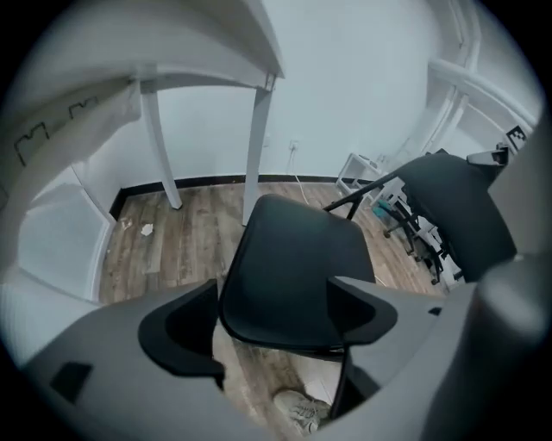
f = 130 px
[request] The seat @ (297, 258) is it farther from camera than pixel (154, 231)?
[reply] no
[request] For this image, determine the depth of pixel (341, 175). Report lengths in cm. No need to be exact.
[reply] That's 135 centimetres.
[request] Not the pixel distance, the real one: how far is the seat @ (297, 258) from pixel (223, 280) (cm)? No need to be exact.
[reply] My estimate is 45 centimetres.
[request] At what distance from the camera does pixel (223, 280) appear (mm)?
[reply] Approximately 558 millimetres.
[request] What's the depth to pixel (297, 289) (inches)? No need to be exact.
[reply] I'd say 9 inches.
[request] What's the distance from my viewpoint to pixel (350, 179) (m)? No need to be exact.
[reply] 1.50 metres or so.
